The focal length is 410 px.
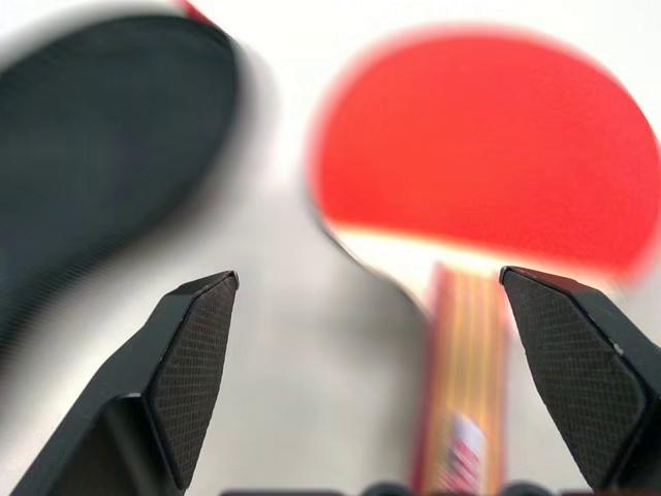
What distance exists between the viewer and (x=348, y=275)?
0.563 ft

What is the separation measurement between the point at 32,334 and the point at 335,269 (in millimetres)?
122

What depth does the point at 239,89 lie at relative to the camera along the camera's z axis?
218 millimetres

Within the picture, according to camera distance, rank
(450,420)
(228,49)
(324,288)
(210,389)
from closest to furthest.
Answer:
(210,389)
(450,420)
(324,288)
(228,49)

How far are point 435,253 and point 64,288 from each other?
0.152m

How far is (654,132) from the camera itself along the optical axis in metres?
0.183

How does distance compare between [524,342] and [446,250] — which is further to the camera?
[446,250]

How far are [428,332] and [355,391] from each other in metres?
0.034

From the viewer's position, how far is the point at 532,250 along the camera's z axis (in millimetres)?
158

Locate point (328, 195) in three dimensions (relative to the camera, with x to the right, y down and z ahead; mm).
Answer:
(2, -23, 176)

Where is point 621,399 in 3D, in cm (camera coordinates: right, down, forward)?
(4.6, 2.3, 6.2)

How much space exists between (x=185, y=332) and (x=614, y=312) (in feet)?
0.250

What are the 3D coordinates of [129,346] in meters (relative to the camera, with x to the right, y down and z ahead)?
(-0.032, 0.016, 0.067)

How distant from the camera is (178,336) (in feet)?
0.226

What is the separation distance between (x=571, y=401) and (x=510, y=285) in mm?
33

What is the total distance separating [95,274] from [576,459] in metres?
0.174

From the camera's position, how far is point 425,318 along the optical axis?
0.530 ft

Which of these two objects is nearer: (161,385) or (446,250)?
(161,385)

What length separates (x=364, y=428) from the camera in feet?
0.458

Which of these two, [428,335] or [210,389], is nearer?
[210,389]

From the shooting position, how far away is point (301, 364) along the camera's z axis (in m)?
0.150

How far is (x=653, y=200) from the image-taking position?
166 millimetres

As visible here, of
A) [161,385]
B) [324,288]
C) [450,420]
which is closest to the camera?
[161,385]
